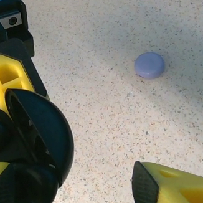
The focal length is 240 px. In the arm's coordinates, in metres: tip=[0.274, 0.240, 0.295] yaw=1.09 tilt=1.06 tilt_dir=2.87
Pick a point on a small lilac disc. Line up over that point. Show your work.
Small lilac disc: at (149, 65)
Spot straight below the gripper: (73, 173)
Offset right in the image ≈ 0.042 m
Offset up in the image ≈ 0.223 m
Image right, in the arm's axes = (cos(yaw), sin(yaw)) = (cos(1.09), sin(1.09)) = (0.462, 0.887)
Image up, in the arm's axes = (-sin(yaw), cos(yaw)) = (-0.887, 0.462)
Move = offset right × image right + offset up × image up = 0.042 × (0.462, 0.887) + 0.223 × (-0.887, 0.462) = (-0.178, 0.140) m
Target = tip + move = (0.274, 0.240) + (-0.178, 0.140) = (0.096, 0.380) m
Distance to move = √((-0.178)² + 0.140²) = 0.226 m
Lined up before moving (within 0.02 m)? 0.226 ≥ 0.02, so no
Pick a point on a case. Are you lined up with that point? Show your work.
Case: at (47, 130)
Spot straight below the gripper: (73, 173)
Offset right in the image ≈ -0.008 m
Offset up in the image ≈ 0.016 m
Image right, in the arm's axes = (cos(yaw), sin(yaw)) = (cos(1.09), sin(1.09)) = (0.462, 0.887)
Image up, in the arm's axes = (-sin(yaw), cos(yaw)) = (-0.887, 0.462)
Move = offset right × image right + offset up × image up = -0.008 × (0.462, 0.887) + 0.016 × (-0.887, 0.462) = (-0.018, 0.000) m
Target = tip + move = (0.274, 0.240) + (-0.018, 0.000) = (0.256, 0.240) m
Distance to move = √((-0.018)² + 0.000²) = 0.018 m
Lined up (within 0.02 m)? 0.018 < 0.02, so yes
